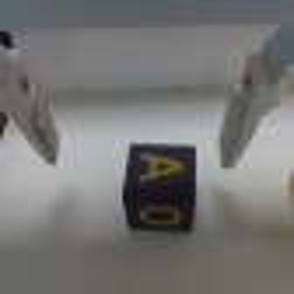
[INFO] the purple cube width (real): 34 mm
[INFO] distance camera to the purple cube: 177 mm
